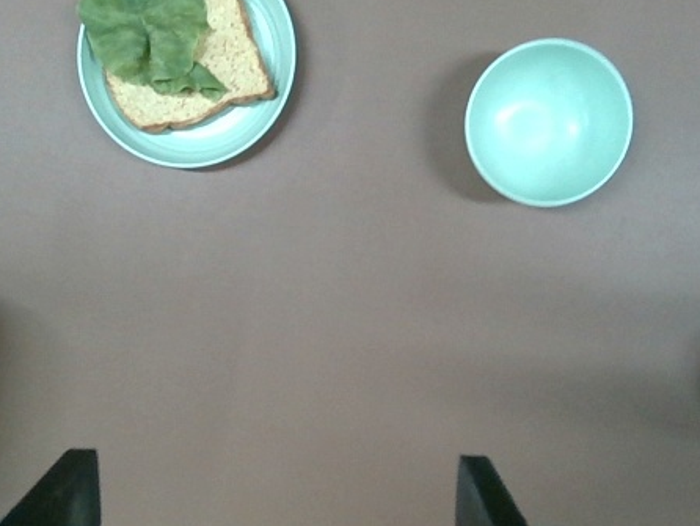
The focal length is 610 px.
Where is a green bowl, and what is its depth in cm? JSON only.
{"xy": [551, 109], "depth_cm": 53.4}
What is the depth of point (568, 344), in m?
0.56
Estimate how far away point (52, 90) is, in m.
0.58
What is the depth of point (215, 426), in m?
0.60
